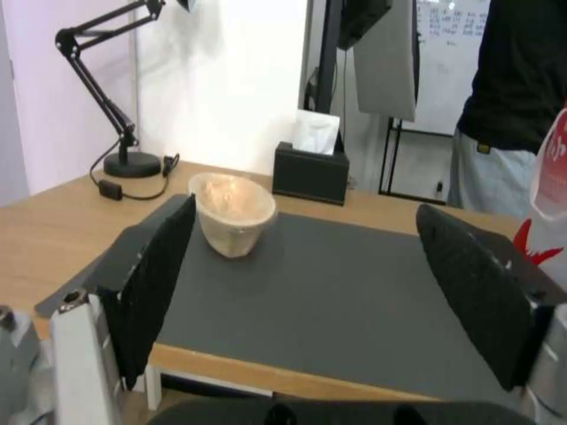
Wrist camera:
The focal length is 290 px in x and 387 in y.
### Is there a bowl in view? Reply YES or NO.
YES

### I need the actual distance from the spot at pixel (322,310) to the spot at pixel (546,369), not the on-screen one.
about 0.338 m

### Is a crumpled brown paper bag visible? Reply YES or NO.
NO

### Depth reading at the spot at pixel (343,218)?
about 0.697 m

